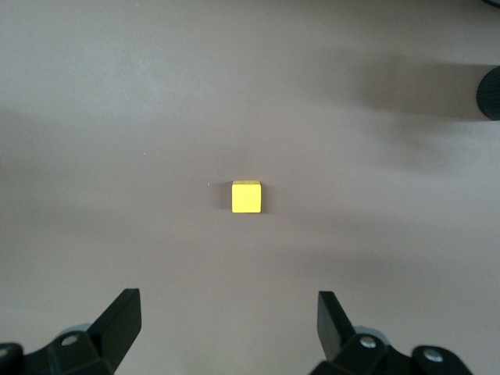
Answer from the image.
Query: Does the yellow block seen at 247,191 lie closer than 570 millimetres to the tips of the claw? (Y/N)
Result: Y
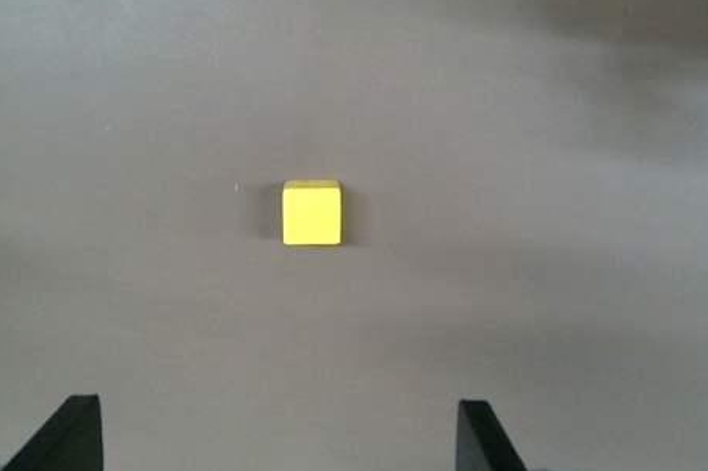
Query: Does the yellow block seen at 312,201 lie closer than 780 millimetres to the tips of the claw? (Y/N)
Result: Y
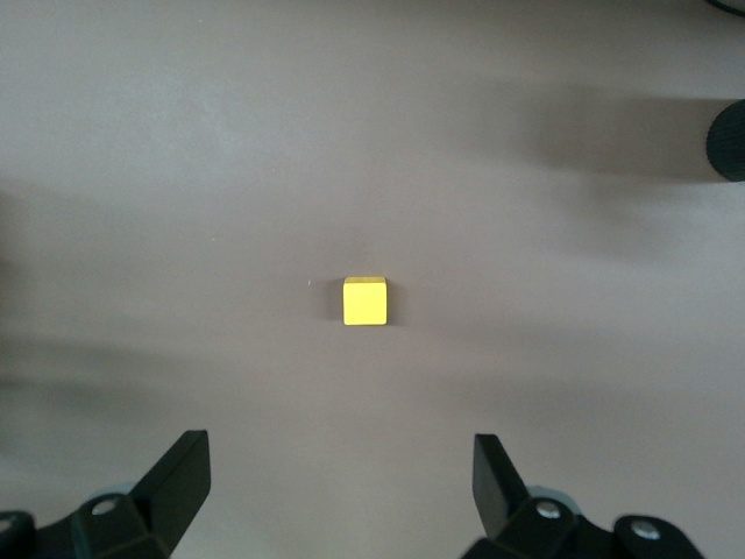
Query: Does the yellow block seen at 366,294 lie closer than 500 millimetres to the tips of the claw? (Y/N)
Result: Y
